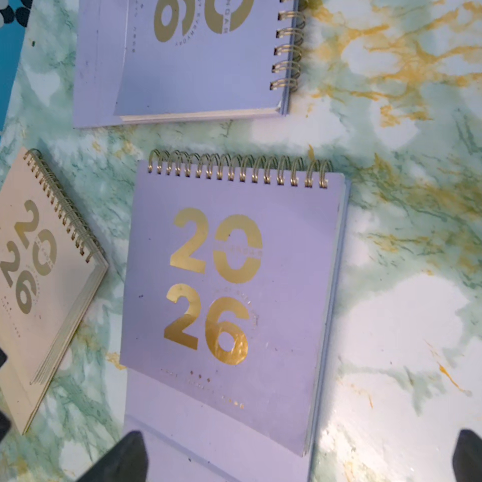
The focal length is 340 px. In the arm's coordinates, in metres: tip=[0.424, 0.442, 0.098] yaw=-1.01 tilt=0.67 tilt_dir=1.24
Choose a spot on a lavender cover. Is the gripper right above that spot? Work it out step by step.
Lavender cover: pixel (263, 391)
Going straight down, the gripper lands at: (364, 374)
Gap right in the image ≈ -0.056 m
Gap up in the image ≈ -0.016 m
Image right, in the arm's axes = (cos(yaw), sin(yaw)) = (cos(-1.01), sin(-1.01)) = (0.532, -0.847)
Image up, in the arm's axes = (-sin(yaw), cos(yaw)) = (0.847, 0.532)
Move = gap right · image right + gap up · image up = -0.056 · (0.532, -0.847) + (-0.016) · (0.847, 0.532) = (-0.043, 0.039) m
Goal = tip + move = (0.424, 0.442) + (-0.043, 0.039) = (0.381, 0.481) m
Distance to move = √((-0.043)² + 0.039²) = 0.058 m
Lined up (within 0.02 m)? 0.058 ≥ 0.02, so no
